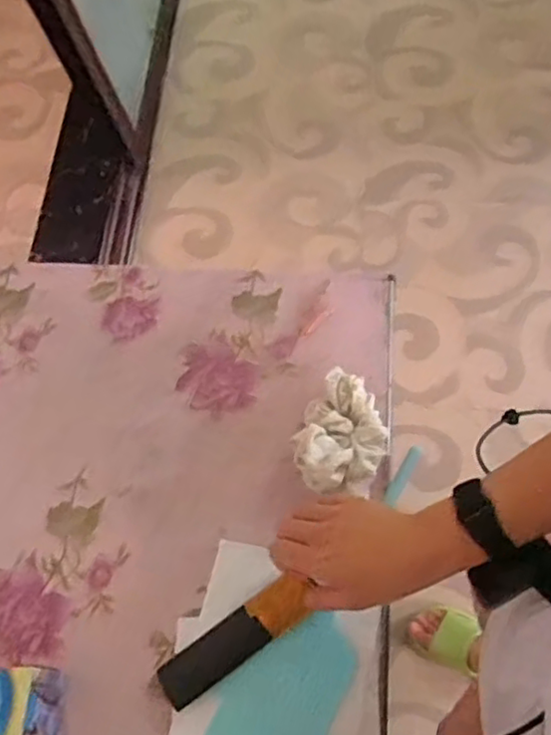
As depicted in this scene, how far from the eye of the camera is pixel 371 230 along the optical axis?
1624 millimetres

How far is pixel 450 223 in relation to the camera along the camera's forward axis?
1.66m

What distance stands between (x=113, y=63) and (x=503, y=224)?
104.7 centimetres

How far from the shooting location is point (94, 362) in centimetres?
68.8

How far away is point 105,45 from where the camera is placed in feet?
5.53

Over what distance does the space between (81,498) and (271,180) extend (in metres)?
1.22

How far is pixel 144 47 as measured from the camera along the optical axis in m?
1.77

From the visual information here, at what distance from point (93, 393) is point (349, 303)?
10.45 inches

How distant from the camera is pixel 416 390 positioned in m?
1.47

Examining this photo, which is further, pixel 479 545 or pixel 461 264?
pixel 461 264

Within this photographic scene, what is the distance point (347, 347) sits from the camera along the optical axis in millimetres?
654

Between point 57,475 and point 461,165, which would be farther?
point 461,165

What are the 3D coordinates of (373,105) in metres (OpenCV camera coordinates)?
(0.271, -0.701, 1.744)

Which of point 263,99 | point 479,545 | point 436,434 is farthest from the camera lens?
point 263,99

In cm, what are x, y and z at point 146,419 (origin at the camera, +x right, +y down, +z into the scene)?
(-11.7, 5.0, 65.5)

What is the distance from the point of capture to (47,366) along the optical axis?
0.69 m

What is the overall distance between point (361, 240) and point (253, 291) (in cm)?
97.7

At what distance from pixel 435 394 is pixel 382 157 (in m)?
0.66

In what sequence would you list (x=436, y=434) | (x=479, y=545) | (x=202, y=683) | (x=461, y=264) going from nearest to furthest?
(x=479, y=545), (x=202, y=683), (x=436, y=434), (x=461, y=264)

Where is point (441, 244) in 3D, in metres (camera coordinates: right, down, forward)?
(0.431, -0.315, 1.628)

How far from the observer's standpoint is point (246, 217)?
1.70 metres

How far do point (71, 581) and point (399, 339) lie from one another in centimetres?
107.3

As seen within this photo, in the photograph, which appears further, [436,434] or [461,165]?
[461,165]
